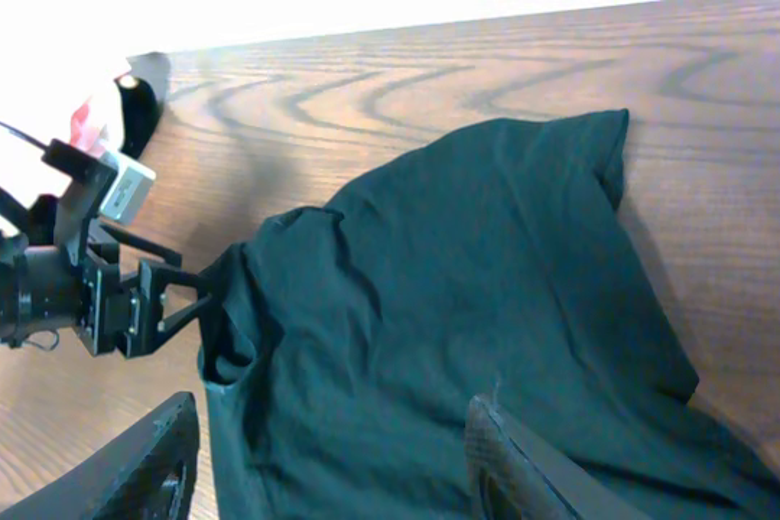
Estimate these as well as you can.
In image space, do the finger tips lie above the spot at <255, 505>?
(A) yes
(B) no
(A)
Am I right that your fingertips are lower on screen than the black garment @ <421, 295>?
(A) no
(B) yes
(B)
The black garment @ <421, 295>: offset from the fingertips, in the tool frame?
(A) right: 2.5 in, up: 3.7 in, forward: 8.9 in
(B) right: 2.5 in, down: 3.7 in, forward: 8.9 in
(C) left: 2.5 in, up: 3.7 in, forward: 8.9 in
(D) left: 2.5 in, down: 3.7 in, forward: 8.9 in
(B)
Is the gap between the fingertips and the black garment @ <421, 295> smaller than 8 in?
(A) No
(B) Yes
(A)
